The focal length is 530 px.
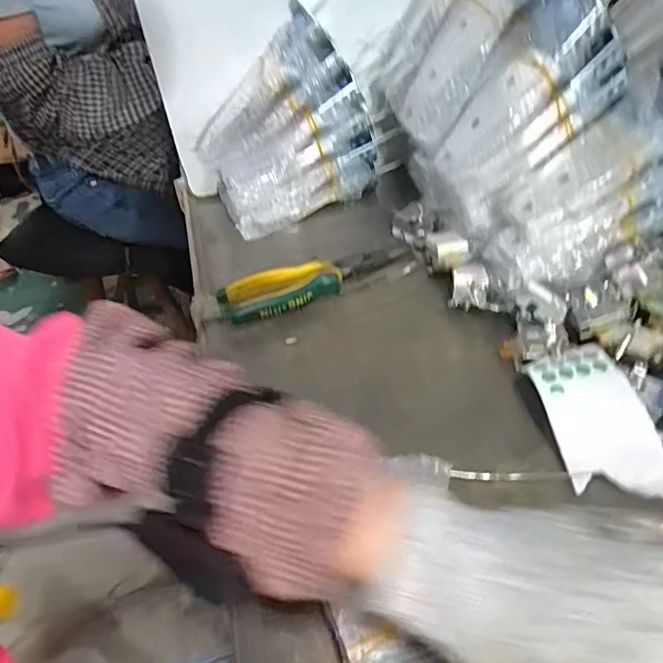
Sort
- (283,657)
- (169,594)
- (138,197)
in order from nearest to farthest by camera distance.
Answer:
1. (283,657)
2. (138,197)
3. (169,594)

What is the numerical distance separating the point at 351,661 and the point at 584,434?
0.212m

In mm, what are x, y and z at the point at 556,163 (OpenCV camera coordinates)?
(193, -145, 451)

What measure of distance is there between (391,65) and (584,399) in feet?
1.187

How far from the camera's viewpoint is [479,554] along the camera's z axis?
8.85 inches

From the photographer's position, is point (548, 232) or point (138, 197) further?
point (138, 197)

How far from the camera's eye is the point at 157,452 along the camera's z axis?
0.269 meters

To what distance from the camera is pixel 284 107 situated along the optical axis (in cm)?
51.1

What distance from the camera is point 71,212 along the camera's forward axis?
0.997 meters

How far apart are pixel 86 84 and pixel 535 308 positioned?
742mm

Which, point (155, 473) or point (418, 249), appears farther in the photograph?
point (418, 249)

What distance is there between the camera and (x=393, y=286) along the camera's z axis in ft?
1.644

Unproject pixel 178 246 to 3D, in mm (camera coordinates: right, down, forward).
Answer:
(-304, -170, 1050)

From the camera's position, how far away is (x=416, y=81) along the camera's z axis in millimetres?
498

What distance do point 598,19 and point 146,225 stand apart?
818 mm

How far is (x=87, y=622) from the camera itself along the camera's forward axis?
1.021 m

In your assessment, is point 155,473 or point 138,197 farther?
point 138,197

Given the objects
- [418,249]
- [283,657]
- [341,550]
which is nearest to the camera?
[341,550]

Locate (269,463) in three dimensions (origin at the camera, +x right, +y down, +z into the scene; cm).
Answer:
(-2.9, 6.3, 24.9)

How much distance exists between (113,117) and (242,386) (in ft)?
2.341

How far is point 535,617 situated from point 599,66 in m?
0.400

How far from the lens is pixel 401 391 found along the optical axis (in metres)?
0.415

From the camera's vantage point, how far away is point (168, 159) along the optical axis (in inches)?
37.71
